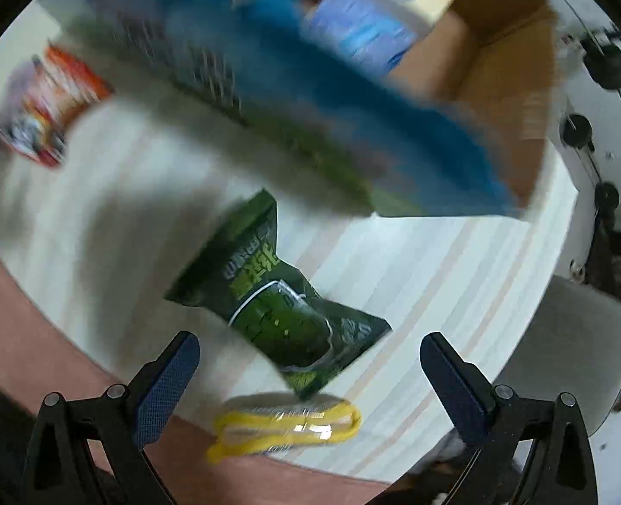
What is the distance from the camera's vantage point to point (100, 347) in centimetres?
15.1

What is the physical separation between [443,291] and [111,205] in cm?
25.4

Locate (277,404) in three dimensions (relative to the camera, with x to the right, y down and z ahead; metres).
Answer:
(-0.026, 0.119, 0.186)

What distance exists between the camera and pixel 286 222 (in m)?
0.165

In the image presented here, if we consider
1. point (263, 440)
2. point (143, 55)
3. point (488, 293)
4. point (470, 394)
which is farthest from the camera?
point (488, 293)

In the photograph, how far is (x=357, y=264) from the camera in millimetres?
178

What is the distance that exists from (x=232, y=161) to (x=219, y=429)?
20.5 centimetres

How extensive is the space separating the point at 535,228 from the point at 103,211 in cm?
39.1

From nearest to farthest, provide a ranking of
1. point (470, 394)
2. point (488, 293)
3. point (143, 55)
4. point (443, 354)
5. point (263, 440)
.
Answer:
point (470, 394)
point (443, 354)
point (143, 55)
point (263, 440)
point (488, 293)

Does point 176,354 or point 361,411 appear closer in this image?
point 176,354

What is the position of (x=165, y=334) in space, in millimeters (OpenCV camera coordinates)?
(-101, 57, 161)

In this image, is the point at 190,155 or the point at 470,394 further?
the point at 190,155

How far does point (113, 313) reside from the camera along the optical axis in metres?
0.151

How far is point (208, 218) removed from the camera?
0.156 metres

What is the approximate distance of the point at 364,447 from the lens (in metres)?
0.210

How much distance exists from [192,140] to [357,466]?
1.080ft

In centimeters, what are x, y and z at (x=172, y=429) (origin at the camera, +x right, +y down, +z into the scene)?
(-12.0, 15.3, 17.1)

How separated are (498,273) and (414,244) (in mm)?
108

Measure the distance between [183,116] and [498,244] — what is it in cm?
27.2

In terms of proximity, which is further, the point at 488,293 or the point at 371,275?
the point at 488,293

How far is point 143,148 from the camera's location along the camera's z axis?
139mm

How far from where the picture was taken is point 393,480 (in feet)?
0.785

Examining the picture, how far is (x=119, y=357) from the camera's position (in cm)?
15.5
